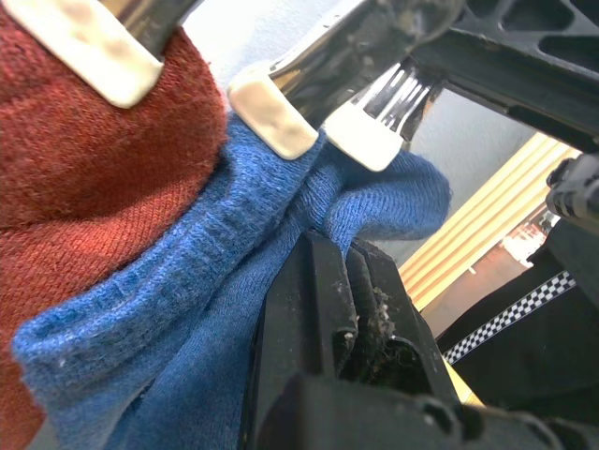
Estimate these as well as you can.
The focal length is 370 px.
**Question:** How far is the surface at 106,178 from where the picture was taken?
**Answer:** 0.075 meters

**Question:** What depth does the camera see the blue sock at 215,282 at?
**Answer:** 0.080 meters

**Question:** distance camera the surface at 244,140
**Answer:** 0.074 meters

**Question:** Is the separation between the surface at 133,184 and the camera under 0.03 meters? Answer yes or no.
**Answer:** no

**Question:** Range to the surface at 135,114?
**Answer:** 0.071 meters

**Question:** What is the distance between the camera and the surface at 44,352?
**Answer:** 0.064 meters

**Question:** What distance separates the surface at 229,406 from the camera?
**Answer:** 0.085 meters

